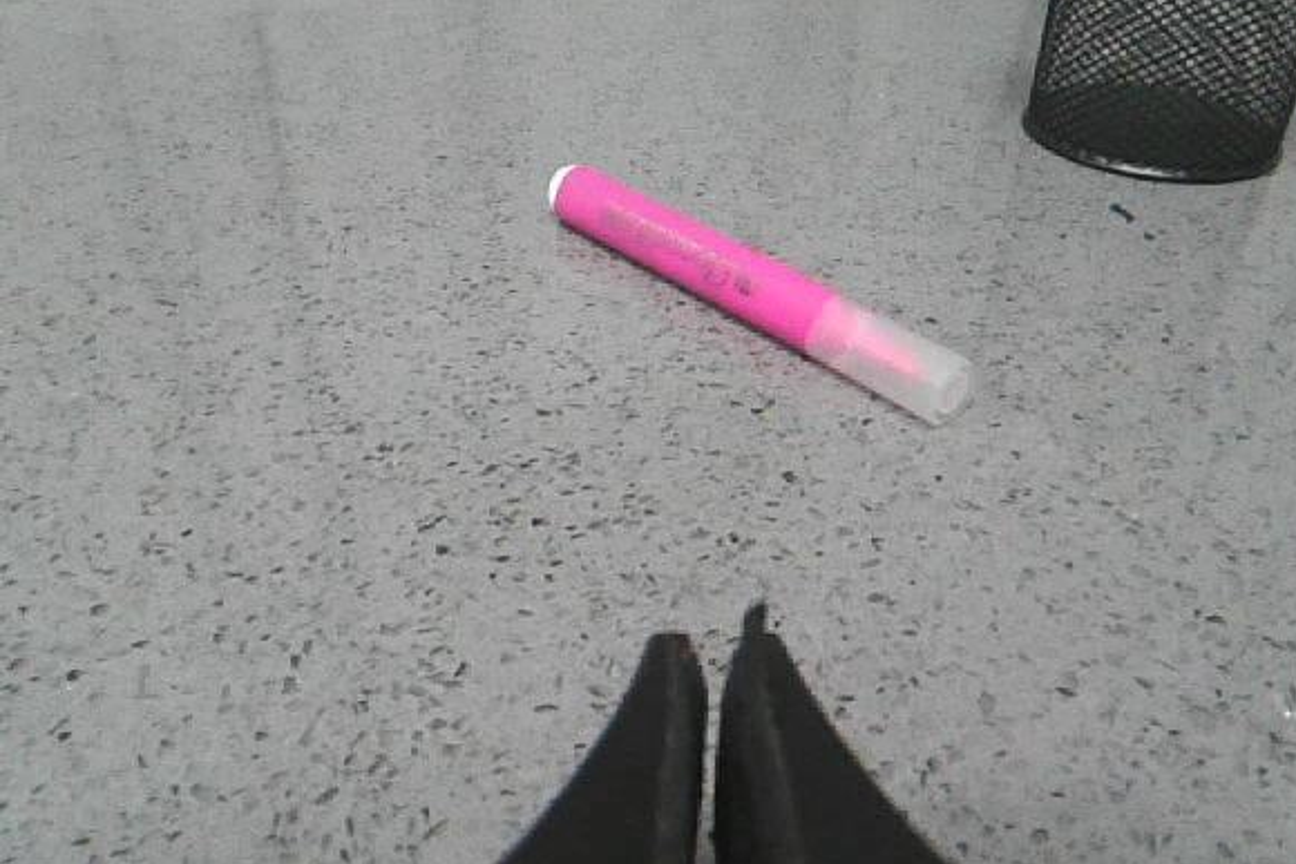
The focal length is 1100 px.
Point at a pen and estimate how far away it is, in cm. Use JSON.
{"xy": [758, 293], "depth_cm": 25.3}
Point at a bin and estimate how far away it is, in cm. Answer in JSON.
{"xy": [1183, 30], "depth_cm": 32.9}
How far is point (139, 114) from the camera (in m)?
0.353
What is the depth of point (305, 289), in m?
0.267
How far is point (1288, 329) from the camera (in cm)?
26.7
